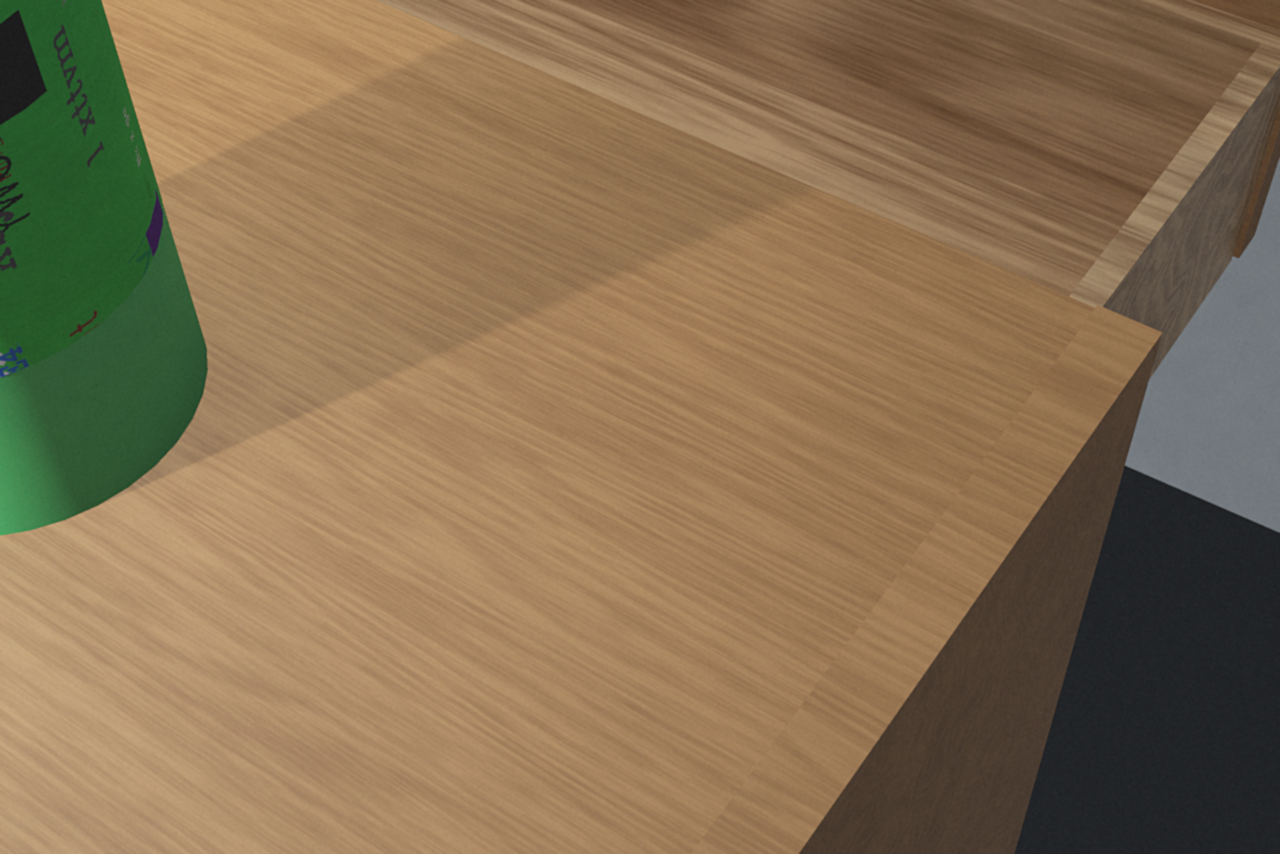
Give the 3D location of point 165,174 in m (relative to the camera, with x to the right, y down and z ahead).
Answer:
(-0.107, -0.057, 0.399)

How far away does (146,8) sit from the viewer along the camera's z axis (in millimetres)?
440

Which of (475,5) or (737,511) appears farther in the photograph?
(475,5)

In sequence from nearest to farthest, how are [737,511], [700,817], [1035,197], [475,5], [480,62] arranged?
[700,817], [737,511], [480,62], [1035,197], [475,5]

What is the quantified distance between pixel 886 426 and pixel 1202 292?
0.710 feet

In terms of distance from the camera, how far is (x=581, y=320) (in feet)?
1.198

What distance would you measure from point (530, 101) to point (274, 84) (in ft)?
0.203

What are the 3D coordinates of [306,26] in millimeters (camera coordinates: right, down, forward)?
(-82, -98, 434)

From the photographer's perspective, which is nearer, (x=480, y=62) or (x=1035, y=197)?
(x=480, y=62)

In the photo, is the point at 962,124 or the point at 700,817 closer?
the point at 700,817

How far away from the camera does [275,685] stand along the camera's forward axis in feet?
1.012

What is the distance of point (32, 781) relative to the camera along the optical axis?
0.975 ft

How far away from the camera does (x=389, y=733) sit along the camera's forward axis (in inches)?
11.87

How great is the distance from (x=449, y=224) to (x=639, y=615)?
112 millimetres

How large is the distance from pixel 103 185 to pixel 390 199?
9.9cm

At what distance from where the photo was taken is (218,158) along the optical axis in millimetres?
402

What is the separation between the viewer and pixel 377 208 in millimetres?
389

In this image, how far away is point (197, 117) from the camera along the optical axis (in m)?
0.412

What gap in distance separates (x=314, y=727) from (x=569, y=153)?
15.5 cm

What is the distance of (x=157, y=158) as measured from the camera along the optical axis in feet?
1.320

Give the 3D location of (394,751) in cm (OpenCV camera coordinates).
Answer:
(-4.2, 5.5, 29.9)

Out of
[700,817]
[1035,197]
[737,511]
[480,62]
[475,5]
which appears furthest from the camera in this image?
[475,5]

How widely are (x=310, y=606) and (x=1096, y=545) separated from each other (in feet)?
0.608
